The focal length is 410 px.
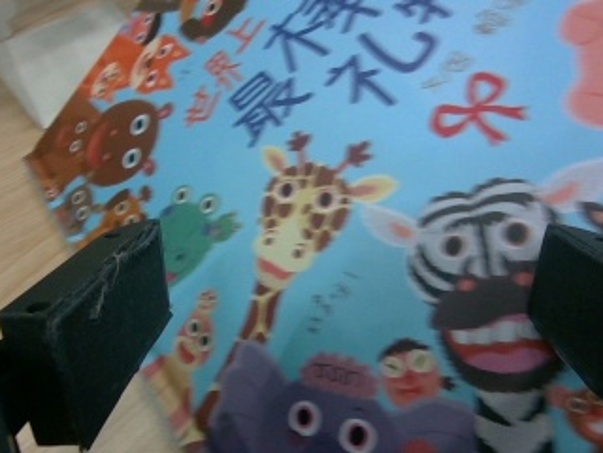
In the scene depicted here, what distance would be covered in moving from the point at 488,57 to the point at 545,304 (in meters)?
0.078

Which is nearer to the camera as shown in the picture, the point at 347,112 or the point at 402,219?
the point at 402,219

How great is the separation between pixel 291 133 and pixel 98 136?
107mm

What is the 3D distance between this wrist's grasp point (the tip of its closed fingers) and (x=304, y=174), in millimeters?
37

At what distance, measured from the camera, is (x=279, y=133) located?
14.7cm

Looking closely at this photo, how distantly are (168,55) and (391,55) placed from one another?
0.105m

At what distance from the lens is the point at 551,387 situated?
9.7cm

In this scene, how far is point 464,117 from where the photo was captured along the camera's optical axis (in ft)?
0.398

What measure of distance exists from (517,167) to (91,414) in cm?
11.5

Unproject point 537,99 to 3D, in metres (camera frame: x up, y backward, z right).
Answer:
(0.036, -0.115, 0.068)

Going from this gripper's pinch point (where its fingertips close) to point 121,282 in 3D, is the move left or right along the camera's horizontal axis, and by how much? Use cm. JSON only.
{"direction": "left", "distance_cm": 4.6}

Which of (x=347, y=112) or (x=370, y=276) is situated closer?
(x=370, y=276)

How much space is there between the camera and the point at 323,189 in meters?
0.132

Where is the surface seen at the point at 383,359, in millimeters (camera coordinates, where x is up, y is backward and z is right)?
(-32, -98, 20)

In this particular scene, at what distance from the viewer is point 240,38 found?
16.7 cm

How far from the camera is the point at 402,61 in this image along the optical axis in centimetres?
13.4

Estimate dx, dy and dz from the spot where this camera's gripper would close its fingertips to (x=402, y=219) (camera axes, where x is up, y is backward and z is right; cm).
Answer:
(0.9, -0.1, 1.6)

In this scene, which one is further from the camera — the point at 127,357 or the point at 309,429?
the point at 309,429

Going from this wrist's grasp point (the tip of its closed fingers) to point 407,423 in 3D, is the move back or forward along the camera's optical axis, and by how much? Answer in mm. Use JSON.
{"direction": "back", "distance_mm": 21}

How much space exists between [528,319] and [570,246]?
1.01 inches

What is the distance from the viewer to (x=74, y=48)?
0.985 ft

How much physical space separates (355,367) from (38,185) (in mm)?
200

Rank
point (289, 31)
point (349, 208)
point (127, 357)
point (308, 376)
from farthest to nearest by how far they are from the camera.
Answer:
point (289, 31) > point (349, 208) > point (308, 376) > point (127, 357)

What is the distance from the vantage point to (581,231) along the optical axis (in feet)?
0.263

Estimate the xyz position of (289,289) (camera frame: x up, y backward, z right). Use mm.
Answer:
(-19, -127, -4)

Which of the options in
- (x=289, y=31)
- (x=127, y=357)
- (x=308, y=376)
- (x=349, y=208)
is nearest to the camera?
(x=127, y=357)

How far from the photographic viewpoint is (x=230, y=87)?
16.4 centimetres
